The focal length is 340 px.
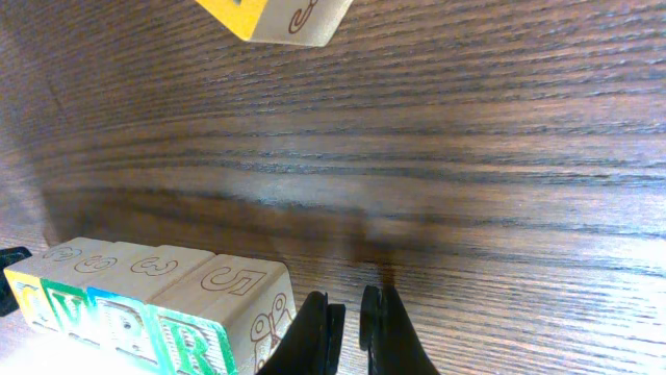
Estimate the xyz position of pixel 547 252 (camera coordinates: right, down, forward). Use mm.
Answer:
(50, 15, 76)

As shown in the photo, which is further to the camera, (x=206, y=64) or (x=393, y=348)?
(x=206, y=64)

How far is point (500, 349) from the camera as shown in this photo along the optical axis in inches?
3.49

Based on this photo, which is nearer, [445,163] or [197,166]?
[445,163]

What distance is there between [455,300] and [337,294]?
3.5cm

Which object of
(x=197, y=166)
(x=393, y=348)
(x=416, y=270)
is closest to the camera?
(x=393, y=348)

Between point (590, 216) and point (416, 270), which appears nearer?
point (590, 216)

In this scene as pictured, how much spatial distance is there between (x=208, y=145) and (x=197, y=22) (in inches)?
1.42

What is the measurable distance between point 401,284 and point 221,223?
0.210 feet

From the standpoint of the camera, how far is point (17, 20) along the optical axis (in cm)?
13.2

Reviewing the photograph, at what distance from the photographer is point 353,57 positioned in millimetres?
81

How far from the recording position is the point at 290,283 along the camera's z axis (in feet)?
0.367

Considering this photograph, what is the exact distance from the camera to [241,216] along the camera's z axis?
11.2 centimetres

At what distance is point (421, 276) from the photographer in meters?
0.091

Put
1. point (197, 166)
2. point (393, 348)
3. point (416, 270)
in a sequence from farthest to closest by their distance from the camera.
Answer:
point (197, 166) > point (416, 270) > point (393, 348)

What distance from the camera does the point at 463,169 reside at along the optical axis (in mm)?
78

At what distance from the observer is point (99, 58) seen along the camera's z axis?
0.118 metres

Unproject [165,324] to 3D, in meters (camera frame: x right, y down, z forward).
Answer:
(-0.048, 0.040, 0.098)

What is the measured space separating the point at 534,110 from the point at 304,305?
2.59 inches

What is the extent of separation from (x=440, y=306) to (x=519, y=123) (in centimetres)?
5.2

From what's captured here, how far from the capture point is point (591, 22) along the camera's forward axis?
0.200 ft

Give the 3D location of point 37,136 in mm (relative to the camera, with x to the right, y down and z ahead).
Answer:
(-132, -22, 151)

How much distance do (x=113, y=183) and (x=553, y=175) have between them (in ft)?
0.496
